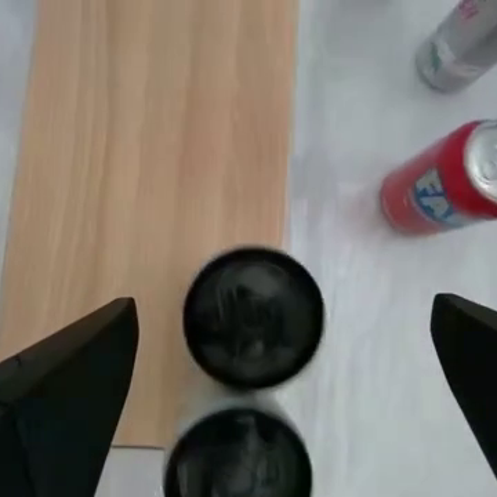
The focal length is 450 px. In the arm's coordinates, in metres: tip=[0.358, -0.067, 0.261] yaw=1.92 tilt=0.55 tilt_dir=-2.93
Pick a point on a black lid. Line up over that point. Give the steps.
Black lid: at (253, 303)
Where the gripper would land: (259, 326)
Gap right in the picture ≈ -0.002 m
Gap up in the picture ≈ 0.009 m
Picture right, in the arm's axes = (cos(yaw), sin(yaw)) = (cos(1.92), sin(1.92)) = (-0.342, 0.940)
Picture up, in the arm's axes = (-sin(yaw), cos(yaw)) = (-0.940, -0.342)
Move = gap right × picture right + gap up × picture up = -0.002 × (-0.342, 0.940) + 0.009 × (-0.940, -0.342) = (-0.008, -0.005) m
New position = tip + move = (0.358, -0.067) + (-0.008, -0.005) = (0.350, -0.072) m
Length of the move = √((-0.008)² + (-0.005)²) = 0.009 m
Lined up before moving (within 0.02 m)? 0.009 < 0.02, so yes
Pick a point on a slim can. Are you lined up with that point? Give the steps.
Slim can: at (486, 26)
Where the gripper would land: (259, 326)
Gap right in the picture ≈ 0.178 m
Gap up in the picture ≈ 0.215 m
Picture right, in the arm's axes = (cos(yaw), sin(yaw)) = (cos(1.92), sin(1.92)) = (-0.342, 0.940)
Picture up, in the arm's axes = (-sin(yaw), cos(yaw)) = (-0.940, -0.342)
Move = gap right × picture right + gap up × picture up = 0.178 × (-0.342, 0.940) + 0.215 × (-0.940, -0.342) = (-0.263, 0.094) m
New position = tip + move = (0.358, -0.067) + (-0.263, 0.094) = (0.095, 0.027) m
Length of the move = √((-0.263)² + 0.094²) = 0.279 m
Lined up (within 0.02 m)? 0.279 ≥ 0.02, so no
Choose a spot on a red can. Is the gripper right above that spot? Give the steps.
Red can: at (471, 180)
Where the gripper would land: (259, 326)
Gap right in the picture ≈ 0.139 m
Gap up in the picture ≈ 0.089 m
Picture right, in the arm's axes = (cos(yaw), sin(yaw)) = (cos(1.92), sin(1.92)) = (-0.342, 0.940)
Picture up, in the arm's axes = (-sin(yaw), cos(yaw)) = (-0.940, -0.342)
Move = gap right × picture right + gap up × picture up = 0.139 × (-0.342, 0.940) + 0.089 × (-0.940, -0.342) = (-0.131, 0.100) m
New position = tip + move = (0.358, -0.067) + (-0.131, 0.100) = (0.227, 0.033) m
Length of the move = √((-0.131)² + 0.100²) = 0.165 m
Lined up (within 0.02 m)? 0.165 ≥ 0.02, so no
